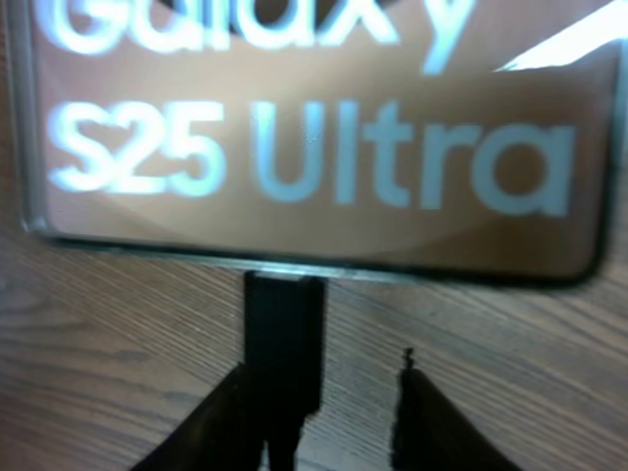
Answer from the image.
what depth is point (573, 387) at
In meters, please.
0.220
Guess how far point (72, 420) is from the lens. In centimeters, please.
28.8
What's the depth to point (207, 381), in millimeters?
268
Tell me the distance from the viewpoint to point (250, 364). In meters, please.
0.073
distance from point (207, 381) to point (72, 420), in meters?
0.101
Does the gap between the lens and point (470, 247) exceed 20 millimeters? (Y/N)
Y
